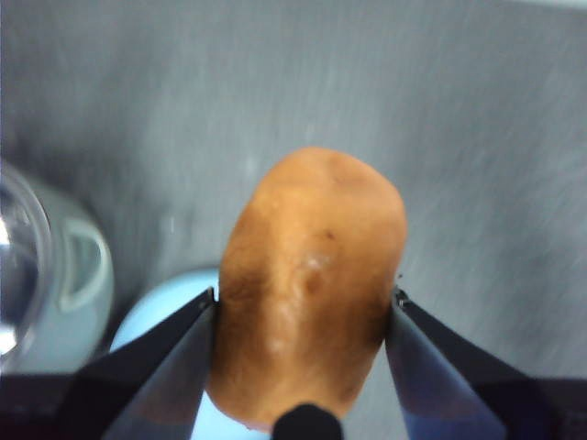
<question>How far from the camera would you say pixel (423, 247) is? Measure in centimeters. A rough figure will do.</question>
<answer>46 cm or so.</answer>
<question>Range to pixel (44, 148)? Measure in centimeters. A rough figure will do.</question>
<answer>About 49 cm.</answer>
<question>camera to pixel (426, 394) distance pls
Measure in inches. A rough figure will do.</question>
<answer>About 4 in.</answer>
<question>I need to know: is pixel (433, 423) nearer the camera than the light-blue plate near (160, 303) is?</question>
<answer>yep</answer>
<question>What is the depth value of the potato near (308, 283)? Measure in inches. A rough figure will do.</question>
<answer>That's 4 in.</answer>
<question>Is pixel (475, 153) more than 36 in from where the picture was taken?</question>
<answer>nope</answer>
